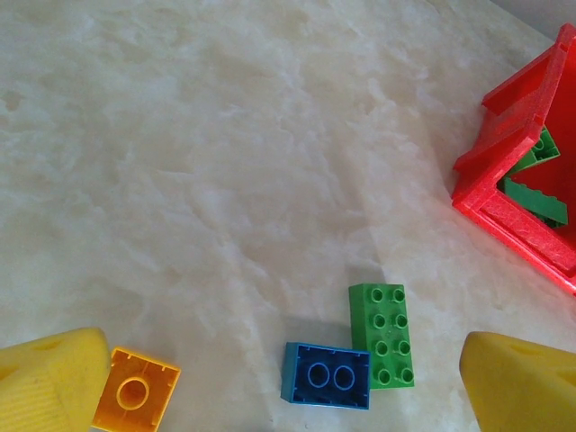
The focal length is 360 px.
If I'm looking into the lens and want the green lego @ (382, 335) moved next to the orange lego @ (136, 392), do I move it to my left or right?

right

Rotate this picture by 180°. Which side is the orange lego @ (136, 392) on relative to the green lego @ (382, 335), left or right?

right

